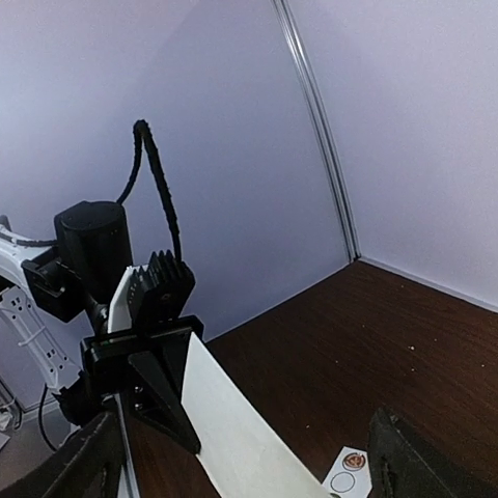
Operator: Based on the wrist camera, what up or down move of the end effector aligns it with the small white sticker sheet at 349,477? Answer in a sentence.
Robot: In the gripper frame, the vertical correction needed to align with the small white sticker sheet at 349,477 is 13.8 inches down.
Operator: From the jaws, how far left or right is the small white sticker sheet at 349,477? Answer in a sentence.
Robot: To line the gripper up with the small white sticker sheet at 349,477, it needs to move 5.7 inches to the right.
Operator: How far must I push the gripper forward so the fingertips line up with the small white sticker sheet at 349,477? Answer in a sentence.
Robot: Only counting the approach direction, the small white sticker sheet at 349,477 is forward of the fingertip plane by 6.6 inches.
